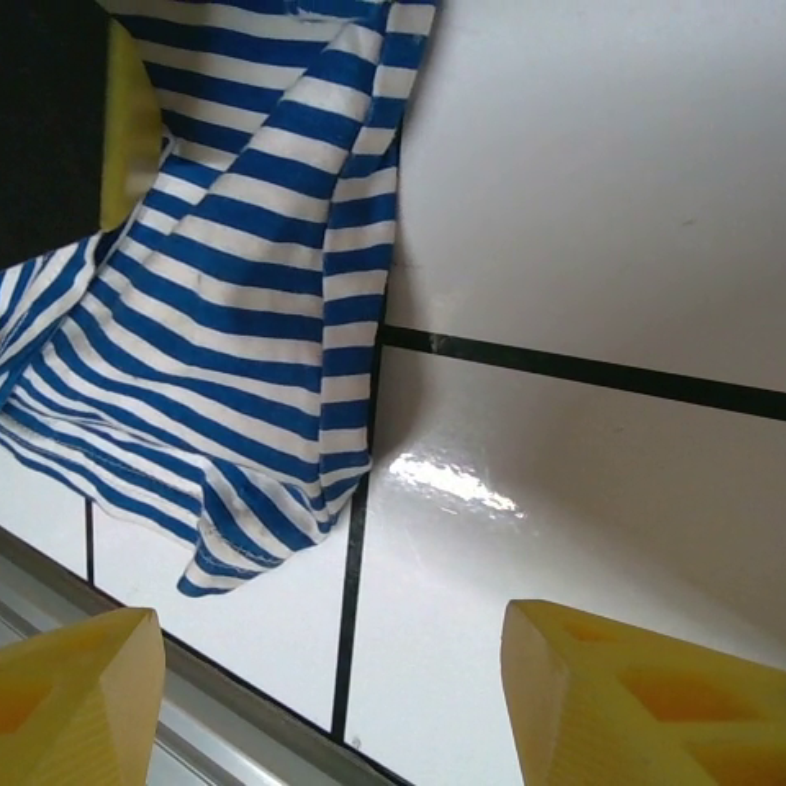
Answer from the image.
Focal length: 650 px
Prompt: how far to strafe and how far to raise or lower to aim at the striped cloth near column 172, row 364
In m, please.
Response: 0.036 m to the left and 0.011 m up.

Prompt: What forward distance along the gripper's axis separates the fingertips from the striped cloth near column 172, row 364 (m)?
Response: About 0.074 m.

